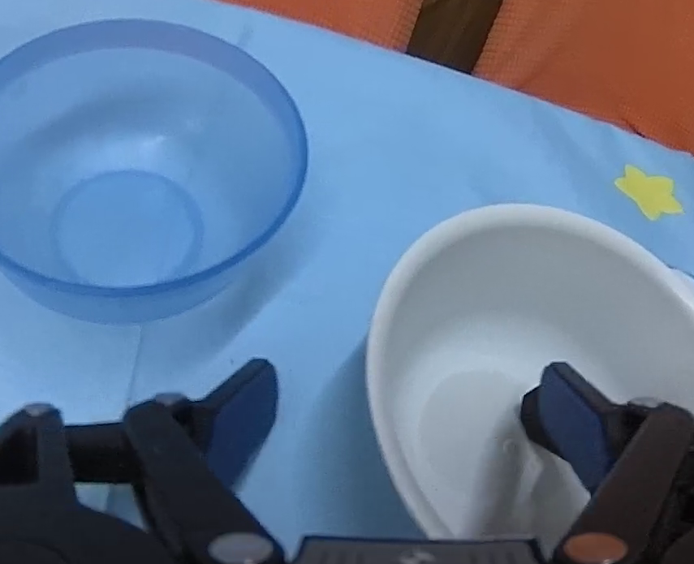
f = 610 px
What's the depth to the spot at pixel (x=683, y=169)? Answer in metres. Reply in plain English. Somewhere near 0.279 m.
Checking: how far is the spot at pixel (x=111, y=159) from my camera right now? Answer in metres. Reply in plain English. The spot at pixel (x=111, y=159) sits about 0.188 m away.
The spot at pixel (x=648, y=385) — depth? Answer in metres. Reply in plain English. The depth is 0.164 m.
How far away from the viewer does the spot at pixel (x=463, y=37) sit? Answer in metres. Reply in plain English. It's about 0.863 m away.
